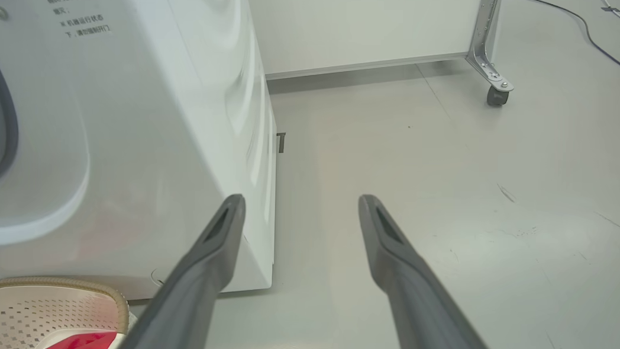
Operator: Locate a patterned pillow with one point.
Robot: I can't answer that: there isn't a patterned pillow in the photo.
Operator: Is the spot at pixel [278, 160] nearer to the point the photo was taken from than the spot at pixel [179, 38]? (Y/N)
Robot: N.
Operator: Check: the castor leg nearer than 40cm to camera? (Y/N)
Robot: N.
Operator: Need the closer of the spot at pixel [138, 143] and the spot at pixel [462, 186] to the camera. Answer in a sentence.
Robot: Of the spot at pixel [138, 143] and the spot at pixel [462, 186], the one in front from the camera's view is the spot at pixel [138, 143].
